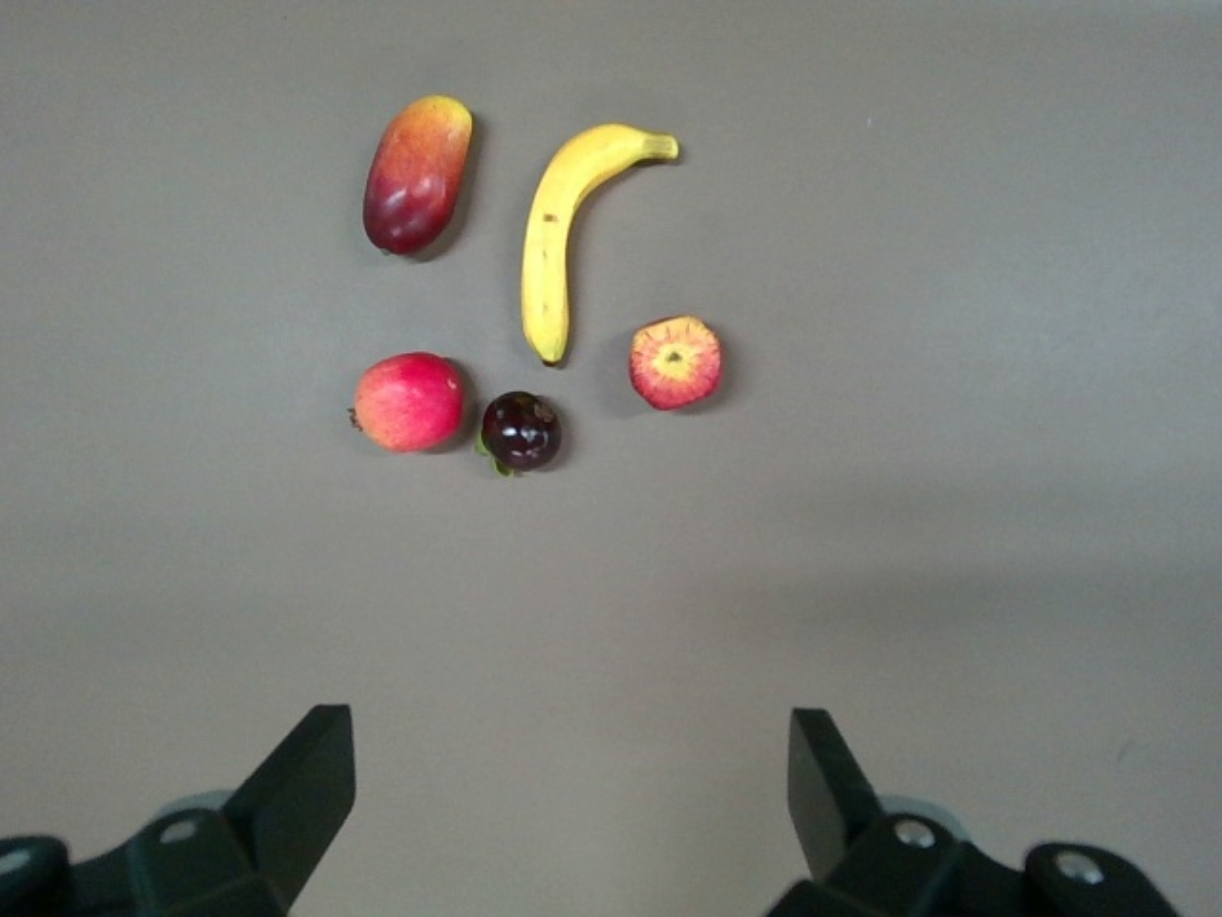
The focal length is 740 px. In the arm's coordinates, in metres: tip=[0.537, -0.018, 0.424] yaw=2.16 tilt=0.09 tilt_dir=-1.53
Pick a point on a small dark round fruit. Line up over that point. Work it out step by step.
Small dark round fruit: at (520, 434)
Going straight down, the gripper lands at: (646, 521)
Offset right in the picture ≈ -0.090 m
Offset up in the picture ≈ 0.071 m
Picture right, in the arm's axes = (cos(yaw), sin(yaw)) = (cos(2.16), sin(2.16)) = (-0.556, 0.831)
Picture up, in the arm's axes = (-sin(yaw), cos(yaw)) = (-0.831, -0.556)
Move = offset right * picture right + offset up * picture up = -0.090 * (-0.556, 0.831) + 0.071 * (-0.831, -0.556) = (-0.009, -0.114) m
Target = tip + move = (0.537, -0.018) + (-0.009, -0.114) = (0.528, -0.132) m
Distance to move = sqrt((-0.009)^2 + (-0.114)^2) = 0.114 m
Lined up before the move (within 0.02 m)? 0.114 >= 0.02, so no
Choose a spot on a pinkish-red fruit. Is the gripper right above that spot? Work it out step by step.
Pinkish-red fruit: at (409, 396)
Going straight down, the gripper lands at: (646, 521)
Offset right in the picture ≈ -0.167 m
Offset up in the picture ≈ 0.099 m
Picture right, in the arm's axes = (cos(yaw), sin(yaw)) = (cos(2.16), sin(2.16)) = (-0.556, 0.831)
Picture up, in the arm's axes = (-sin(yaw), cos(yaw)) = (-0.831, -0.556)
Move = offset right * picture right + offset up * picture up = -0.167 * (-0.556, 0.831) + 0.099 * (-0.831, -0.556) = (0.011, -0.194) m
Target = tip + move = (0.537, -0.018) + (0.011, -0.194) = (0.548, -0.212) m
Distance to move = sqrt(0.011^2 + (-0.194)^2) = 0.194 m
Lined up (within 0.02 m)? 0.194 >= 0.02, so no
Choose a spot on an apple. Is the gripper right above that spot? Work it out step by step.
Apple: at (676, 352)
Going straight down, the gripper lands at: (646, 521)
Offset right in the picture ≈ 0.025 m
Offset up in the picture ≈ 0.126 m
Picture right, in the arm's axes = (cos(yaw), sin(yaw)) = (cos(2.16), sin(2.16)) = (-0.556, 0.831)
Picture up, in the arm's axes = (-sin(yaw), cos(yaw)) = (-0.831, -0.556)
Move = offset right * picture right + offset up * picture up = 0.025 * (-0.556, 0.831) + 0.126 * (-0.831, -0.556) = (-0.119, -0.049) m
Target = tip + move = (0.537, -0.018) + (-0.119, -0.049) = (0.418, -0.067) m
Distance to move = sqrt((-0.119)^2 + (-0.049)^2) = 0.129 m
Lined up (within 0.02 m)? 0.129 >= 0.02, so no
